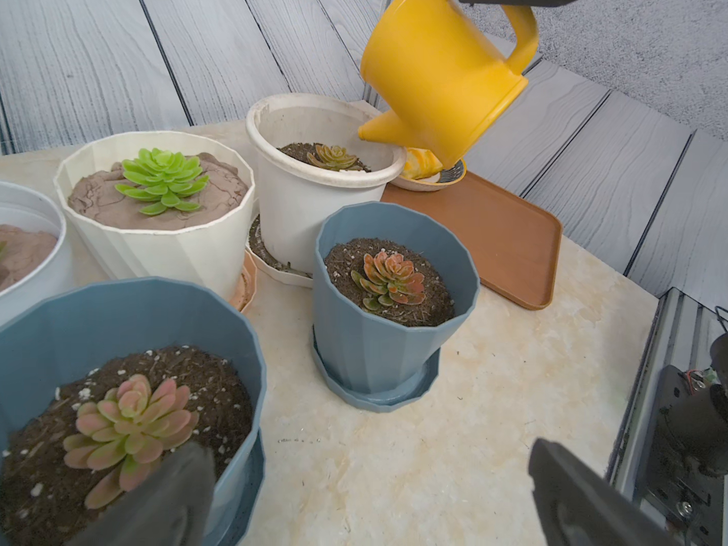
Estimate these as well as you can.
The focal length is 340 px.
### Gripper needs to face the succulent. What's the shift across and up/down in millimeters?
left by 30; up by 11

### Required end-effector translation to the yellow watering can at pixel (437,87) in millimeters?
right by 62; up by 78; forward by 243

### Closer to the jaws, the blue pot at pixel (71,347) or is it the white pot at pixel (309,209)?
blue pot

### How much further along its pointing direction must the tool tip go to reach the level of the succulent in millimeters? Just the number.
320

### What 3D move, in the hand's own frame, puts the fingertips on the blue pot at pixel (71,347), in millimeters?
left by 162; down by 41; forward by 88

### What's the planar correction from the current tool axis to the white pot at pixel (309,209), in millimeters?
left by 50; down by 25

